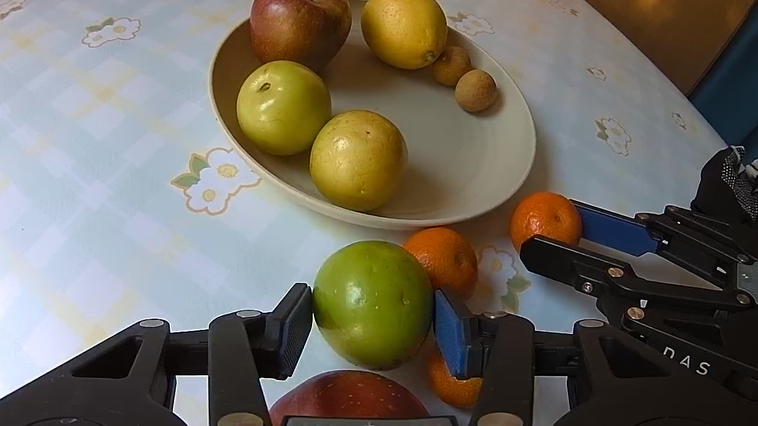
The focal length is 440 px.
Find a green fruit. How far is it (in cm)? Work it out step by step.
Pixel: (373, 297)
Opposite edges: (313, 305), (432, 305)
Size in the image = 432 - 313 = 119 px
True size ≈ 3.9 cm
Distance from the camera = focal length × true size / size in the image = 440 × 3.9 / 119 = 14.4 cm
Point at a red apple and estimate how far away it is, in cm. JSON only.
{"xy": [301, 17], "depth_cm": 22.7}
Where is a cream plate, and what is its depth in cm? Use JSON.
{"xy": [468, 161], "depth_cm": 25.8}
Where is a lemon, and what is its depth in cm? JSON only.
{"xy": [403, 23], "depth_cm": 26.3}
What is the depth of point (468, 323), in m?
0.110
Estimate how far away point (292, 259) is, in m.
0.198
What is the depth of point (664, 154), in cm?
33.8
